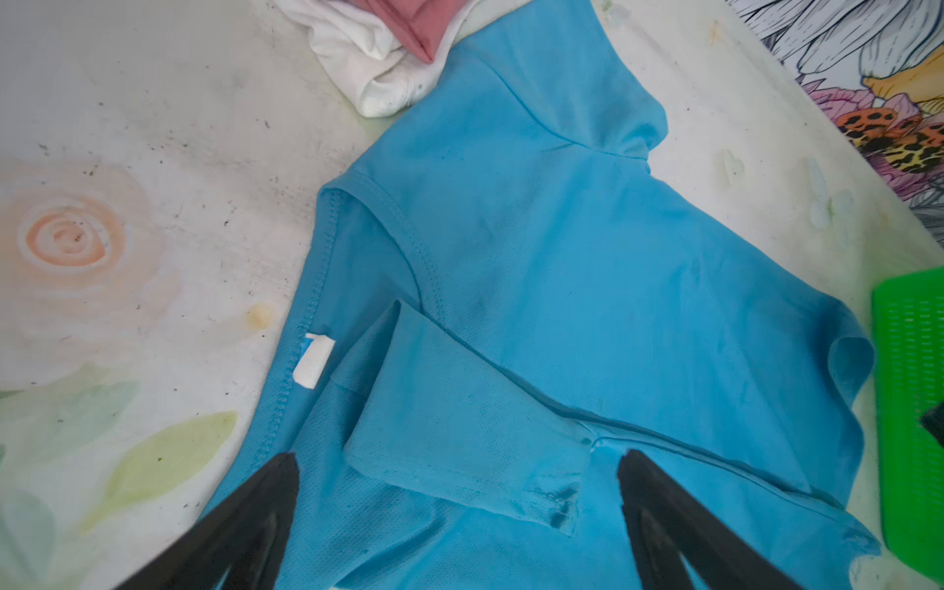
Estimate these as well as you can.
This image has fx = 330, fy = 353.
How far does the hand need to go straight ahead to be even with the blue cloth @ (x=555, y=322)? 13.9 cm.
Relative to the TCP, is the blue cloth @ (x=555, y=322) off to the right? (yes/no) Yes.
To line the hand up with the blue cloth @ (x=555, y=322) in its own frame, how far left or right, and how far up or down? 6.7 cm to the right, 4.2 cm down.
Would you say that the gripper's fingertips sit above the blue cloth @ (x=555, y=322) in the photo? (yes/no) No.
